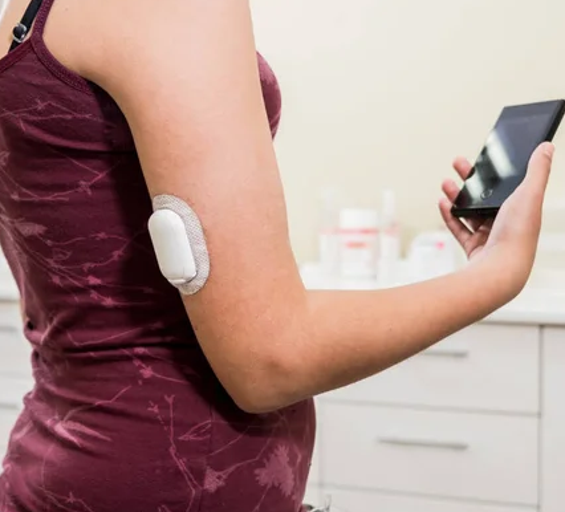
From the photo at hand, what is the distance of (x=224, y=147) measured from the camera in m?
0.53

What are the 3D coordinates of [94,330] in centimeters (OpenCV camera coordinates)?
(-13, 5, 63)

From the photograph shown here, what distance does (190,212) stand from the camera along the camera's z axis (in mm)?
540

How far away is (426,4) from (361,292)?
60.1 inches

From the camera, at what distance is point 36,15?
563mm

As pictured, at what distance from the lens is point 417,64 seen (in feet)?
6.54

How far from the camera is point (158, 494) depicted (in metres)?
0.63

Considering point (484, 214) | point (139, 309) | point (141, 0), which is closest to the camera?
point (141, 0)

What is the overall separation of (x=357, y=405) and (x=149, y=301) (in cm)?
106

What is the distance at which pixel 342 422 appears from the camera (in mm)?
1636

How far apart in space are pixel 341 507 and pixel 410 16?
105cm

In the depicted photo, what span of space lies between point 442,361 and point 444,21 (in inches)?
31.4

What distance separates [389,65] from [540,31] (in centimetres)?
33

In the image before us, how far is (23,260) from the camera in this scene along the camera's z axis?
66 cm

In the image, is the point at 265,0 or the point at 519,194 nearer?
the point at 519,194

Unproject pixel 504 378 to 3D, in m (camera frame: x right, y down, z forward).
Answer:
(0.37, 0.21, 1.54)

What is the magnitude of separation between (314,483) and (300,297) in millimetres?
1184

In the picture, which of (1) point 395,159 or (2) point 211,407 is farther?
(1) point 395,159

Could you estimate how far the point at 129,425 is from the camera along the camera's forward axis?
0.63 m

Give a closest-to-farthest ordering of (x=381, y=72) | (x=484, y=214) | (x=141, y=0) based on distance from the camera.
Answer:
1. (x=141, y=0)
2. (x=484, y=214)
3. (x=381, y=72)

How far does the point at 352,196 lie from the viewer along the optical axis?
2.07 meters

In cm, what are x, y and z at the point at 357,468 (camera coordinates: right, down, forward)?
(13, 38, 163)

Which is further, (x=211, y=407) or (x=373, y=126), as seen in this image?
(x=373, y=126)
